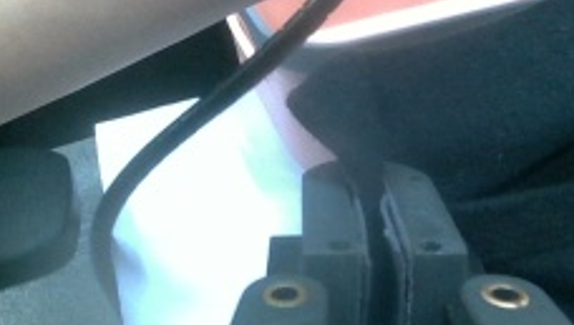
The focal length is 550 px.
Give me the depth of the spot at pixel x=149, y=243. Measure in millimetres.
It's about 294 mm away.
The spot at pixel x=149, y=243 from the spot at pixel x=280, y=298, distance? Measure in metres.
Estimated: 0.233 m.
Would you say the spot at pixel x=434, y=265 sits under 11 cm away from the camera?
Yes
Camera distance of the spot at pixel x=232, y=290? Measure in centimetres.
Roughly 26.4 cm.
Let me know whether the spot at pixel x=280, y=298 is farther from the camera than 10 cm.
No
